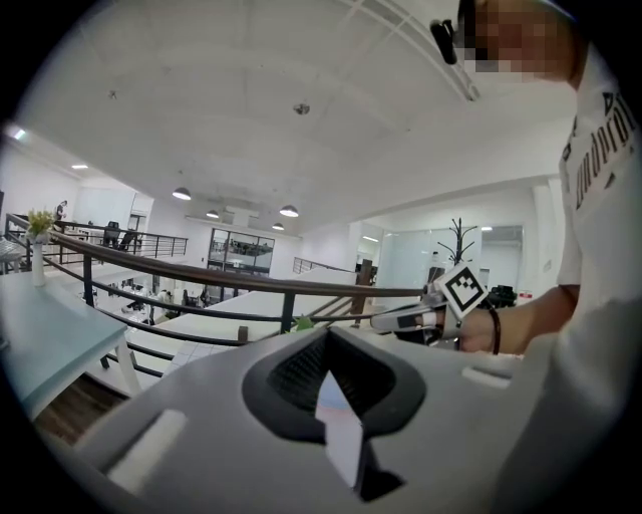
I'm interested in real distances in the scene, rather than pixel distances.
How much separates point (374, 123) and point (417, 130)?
30.73 inches

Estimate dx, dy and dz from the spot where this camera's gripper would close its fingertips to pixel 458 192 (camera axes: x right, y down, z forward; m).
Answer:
(1.518, -0.763, 1.176)

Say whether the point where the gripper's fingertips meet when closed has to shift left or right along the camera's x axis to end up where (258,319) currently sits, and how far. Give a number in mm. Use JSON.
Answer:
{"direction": "left", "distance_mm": 371}

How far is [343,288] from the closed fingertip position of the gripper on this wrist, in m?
0.87

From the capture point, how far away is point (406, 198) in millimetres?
1957

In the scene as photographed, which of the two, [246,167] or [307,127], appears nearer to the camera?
[307,127]

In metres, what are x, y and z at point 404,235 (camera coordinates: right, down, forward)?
(2.373, -0.575, 4.081)

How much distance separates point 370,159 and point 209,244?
6.87 meters

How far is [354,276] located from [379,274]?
173.5 cm

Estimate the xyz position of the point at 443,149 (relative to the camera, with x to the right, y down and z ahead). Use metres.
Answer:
(1.562, -1.379, 1.399)

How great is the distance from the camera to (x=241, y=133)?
2488 millimetres

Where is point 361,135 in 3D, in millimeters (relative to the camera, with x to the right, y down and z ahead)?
(747, -2360, 2454)

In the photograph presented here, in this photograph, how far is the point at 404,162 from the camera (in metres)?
2.02

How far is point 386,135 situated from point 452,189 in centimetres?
183.7

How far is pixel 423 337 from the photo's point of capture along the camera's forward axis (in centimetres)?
22.2

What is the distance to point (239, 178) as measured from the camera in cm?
416.2

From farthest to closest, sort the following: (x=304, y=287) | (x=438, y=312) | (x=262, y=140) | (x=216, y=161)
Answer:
(x=216, y=161)
(x=262, y=140)
(x=304, y=287)
(x=438, y=312)

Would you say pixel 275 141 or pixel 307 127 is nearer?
pixel 307 127

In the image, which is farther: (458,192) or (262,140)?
(262,140)

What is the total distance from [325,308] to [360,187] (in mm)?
2576

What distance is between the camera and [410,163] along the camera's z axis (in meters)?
1.91

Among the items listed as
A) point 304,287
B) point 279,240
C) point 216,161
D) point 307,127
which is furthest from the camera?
point 279,240

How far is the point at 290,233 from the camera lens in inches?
264.38

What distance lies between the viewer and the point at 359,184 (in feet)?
10.13

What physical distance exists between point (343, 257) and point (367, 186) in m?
1.82

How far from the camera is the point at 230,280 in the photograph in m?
0.68

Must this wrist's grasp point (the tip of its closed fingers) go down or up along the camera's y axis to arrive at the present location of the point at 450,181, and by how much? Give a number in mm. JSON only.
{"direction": "up", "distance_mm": 920}
